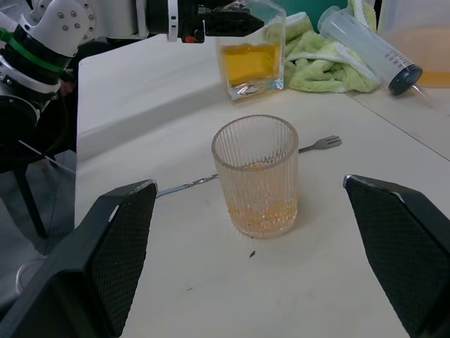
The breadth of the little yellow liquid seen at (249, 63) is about 5 centimetres.
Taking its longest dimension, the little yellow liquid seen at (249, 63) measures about 8 centimetres.
